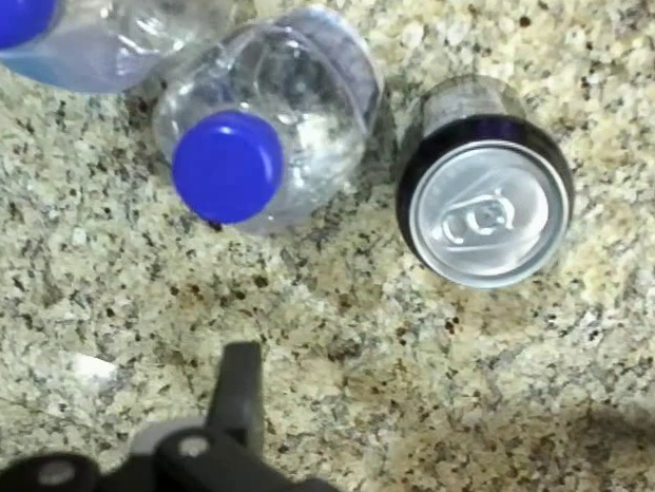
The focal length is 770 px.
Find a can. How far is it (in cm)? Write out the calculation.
Location: (490, 214)
Edges: (401, 171), (574, 197)
Size in the image = sqrt((574 - 401)**2 + (197 - 171)**2) = 175 px
Physical size ~ 6.0 cm
Depth = focal length * physical size / size in the image = 770 * 6.0 / 175 = 26.4 cm
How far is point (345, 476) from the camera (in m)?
0.470
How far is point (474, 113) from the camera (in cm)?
27.7
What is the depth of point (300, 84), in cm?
24.8
